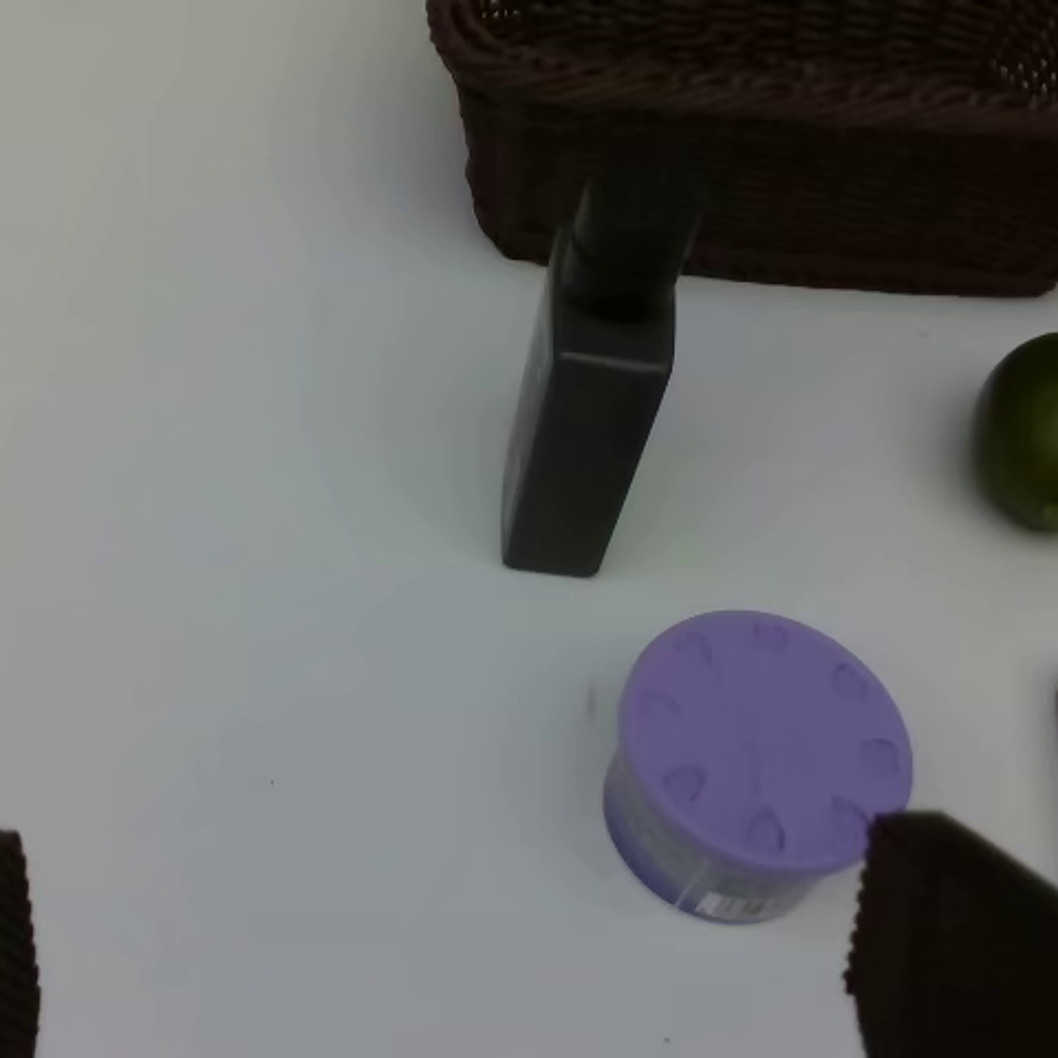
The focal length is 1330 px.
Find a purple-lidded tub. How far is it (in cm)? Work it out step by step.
Position in the image: (763, 743)
Edge pixels: (635, 870), (850, 655)
Size in the image = √((850 - 635)² + (870 - 655)²) = 304 px
Real size ≈ 8.4 cm
Depth = focal length · real size / size in the image = 1330 · 8.4 / 304 = 36.8 cm
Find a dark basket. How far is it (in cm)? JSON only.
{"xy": [882, 144], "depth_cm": 45.5}
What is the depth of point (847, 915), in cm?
38.1
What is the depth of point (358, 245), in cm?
53.3
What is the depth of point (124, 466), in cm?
45.7
